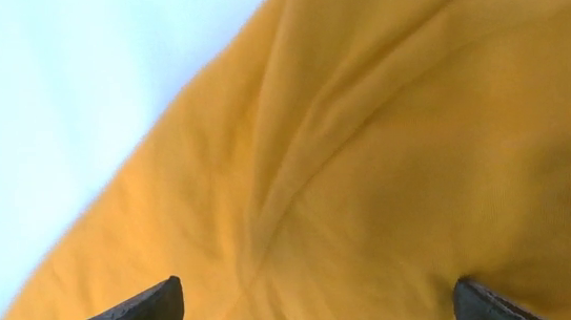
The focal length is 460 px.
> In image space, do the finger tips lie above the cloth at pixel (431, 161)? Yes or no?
No.
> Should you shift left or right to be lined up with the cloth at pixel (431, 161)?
right
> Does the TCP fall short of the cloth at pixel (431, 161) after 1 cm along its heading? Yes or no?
Yes.
